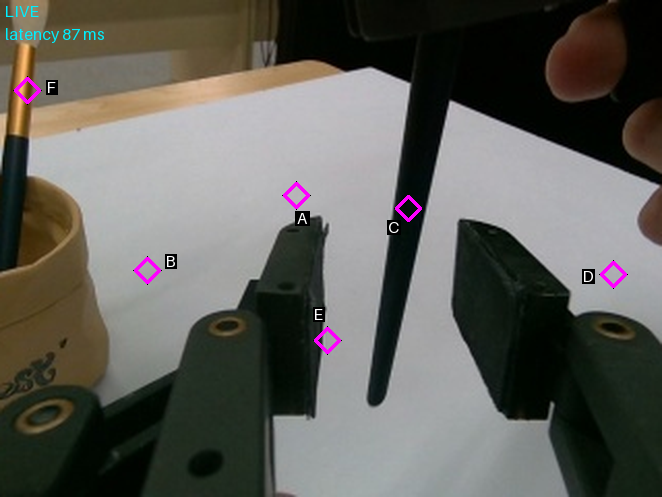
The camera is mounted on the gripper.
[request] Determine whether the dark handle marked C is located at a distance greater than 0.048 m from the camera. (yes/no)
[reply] Yes
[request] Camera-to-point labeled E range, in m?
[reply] 0.234 m
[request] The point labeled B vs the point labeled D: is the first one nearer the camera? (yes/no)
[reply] Yes
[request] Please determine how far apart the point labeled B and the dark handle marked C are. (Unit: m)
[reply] 0.210 m
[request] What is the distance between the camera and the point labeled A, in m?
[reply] 0.338 m
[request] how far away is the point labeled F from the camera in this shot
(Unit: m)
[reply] 0.172 m
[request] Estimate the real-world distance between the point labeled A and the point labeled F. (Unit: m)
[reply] 0.190 m
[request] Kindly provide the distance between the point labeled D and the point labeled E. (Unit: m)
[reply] 0.225 m
